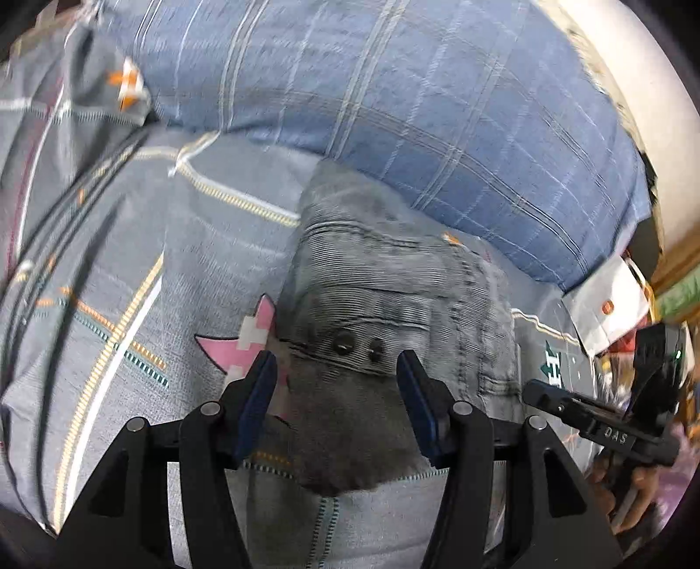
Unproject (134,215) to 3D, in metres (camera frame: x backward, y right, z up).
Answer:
(-0.163, -0.163, 0.055)

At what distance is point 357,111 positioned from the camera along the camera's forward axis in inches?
11.09

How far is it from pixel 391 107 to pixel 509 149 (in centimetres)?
19.2

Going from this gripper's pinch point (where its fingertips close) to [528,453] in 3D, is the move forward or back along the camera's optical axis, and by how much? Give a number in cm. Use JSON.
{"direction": "back", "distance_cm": 7.9}

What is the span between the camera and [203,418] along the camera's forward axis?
0.217 ft

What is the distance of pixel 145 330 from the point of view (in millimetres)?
139

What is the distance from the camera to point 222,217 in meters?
0.198

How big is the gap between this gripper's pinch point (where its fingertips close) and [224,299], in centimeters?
8.9

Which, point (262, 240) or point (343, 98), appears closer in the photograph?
point (262, 240)

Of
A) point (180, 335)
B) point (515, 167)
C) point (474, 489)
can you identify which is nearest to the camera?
point (474, 489)

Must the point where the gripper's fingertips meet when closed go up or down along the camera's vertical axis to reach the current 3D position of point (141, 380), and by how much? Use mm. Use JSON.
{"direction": "down", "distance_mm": 24}

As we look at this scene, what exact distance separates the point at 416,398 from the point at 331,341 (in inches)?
2.54

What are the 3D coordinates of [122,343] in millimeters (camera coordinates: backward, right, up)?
(-128, -140, -37)

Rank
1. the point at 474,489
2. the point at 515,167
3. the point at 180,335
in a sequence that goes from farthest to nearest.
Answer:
the point at 515,167, the point at 180,335, the point at 474,489

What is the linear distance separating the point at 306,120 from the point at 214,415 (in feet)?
1.071

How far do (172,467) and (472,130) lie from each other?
1.522 feet

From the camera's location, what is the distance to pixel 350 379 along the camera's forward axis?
0.448 ft

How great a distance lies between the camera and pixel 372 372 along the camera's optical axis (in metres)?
0.137

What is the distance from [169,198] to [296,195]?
0.118 metres

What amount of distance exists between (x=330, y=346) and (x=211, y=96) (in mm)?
327

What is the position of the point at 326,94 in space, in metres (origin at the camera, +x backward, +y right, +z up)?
(-0.265, -0.017, 0.227)

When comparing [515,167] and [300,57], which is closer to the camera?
[300,57]

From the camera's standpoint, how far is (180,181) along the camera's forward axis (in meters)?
0.194

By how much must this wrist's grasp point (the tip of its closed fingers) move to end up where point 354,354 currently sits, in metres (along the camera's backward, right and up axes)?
(-0.008, 0.007, -0.002)

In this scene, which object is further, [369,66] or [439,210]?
[439,210]

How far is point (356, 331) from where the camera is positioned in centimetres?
14.2

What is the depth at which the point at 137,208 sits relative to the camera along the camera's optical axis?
0.166 m
